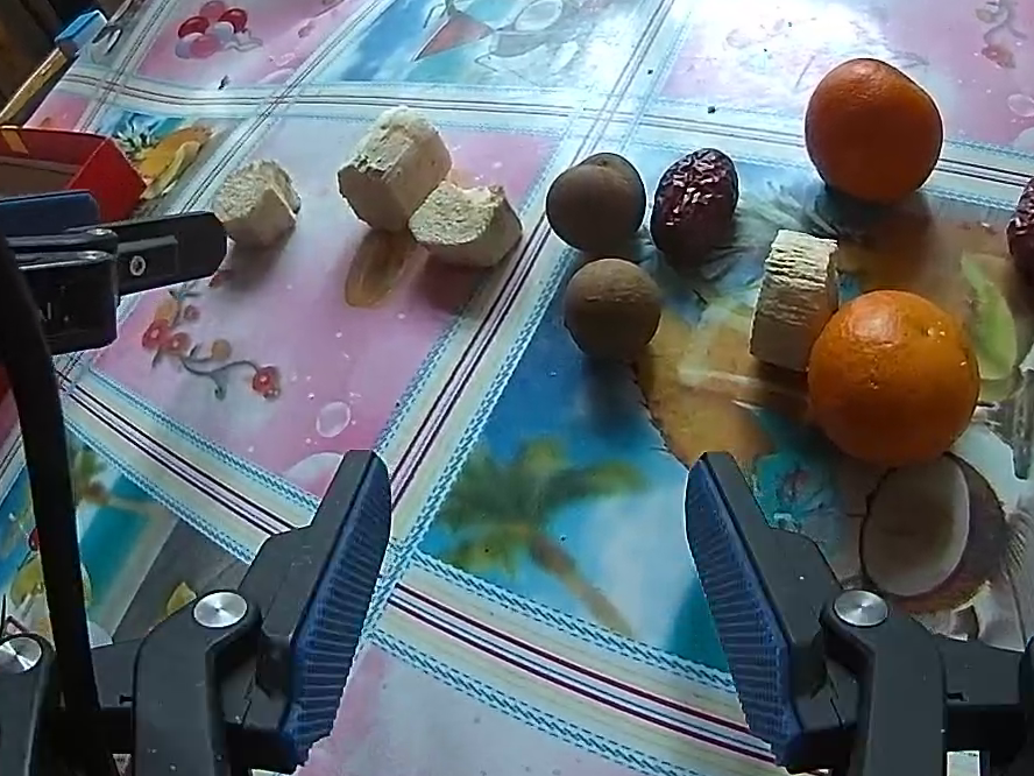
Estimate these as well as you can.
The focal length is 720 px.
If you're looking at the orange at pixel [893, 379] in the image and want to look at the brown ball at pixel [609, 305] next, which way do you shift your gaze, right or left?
Left
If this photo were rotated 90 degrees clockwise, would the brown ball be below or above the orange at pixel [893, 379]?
Above
